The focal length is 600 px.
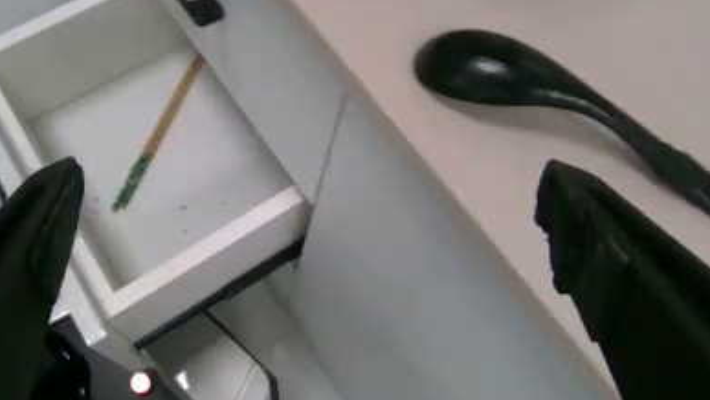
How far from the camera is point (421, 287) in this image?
15.46 inches

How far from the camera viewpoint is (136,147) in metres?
0.676

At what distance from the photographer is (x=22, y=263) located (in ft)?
0.281

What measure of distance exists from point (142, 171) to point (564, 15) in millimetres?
504

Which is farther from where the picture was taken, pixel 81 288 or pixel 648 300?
pixel 81 288

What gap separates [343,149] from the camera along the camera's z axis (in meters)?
0.377

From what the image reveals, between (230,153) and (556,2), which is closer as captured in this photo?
(556,2)

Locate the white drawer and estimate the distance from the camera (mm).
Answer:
(2, 65), 581 mm

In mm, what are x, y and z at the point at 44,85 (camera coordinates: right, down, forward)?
(-361, -134, 647)

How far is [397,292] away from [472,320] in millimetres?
95

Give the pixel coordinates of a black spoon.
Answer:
(565,96)

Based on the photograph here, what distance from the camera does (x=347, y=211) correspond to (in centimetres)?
43.5

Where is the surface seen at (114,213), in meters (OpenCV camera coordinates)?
(-0.275, 0.016, 0.649)

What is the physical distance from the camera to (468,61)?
0.267 meters

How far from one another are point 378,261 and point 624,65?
0.669 ft

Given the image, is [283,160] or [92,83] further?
[92,83]

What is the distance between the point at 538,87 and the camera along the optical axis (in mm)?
263

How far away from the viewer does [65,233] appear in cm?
10.3

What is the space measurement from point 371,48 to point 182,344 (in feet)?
1.809
